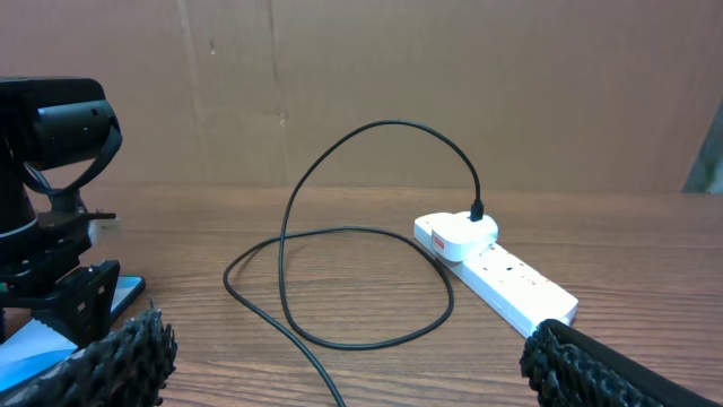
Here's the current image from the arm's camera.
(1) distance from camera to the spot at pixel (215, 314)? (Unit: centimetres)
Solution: 36.0
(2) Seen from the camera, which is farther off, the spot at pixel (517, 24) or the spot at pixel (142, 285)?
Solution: spot at pixel (517, 24)
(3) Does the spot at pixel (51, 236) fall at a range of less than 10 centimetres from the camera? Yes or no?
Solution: No.
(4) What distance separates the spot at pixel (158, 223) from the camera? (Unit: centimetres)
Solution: 53.0
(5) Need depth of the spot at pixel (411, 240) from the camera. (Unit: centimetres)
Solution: 47.3
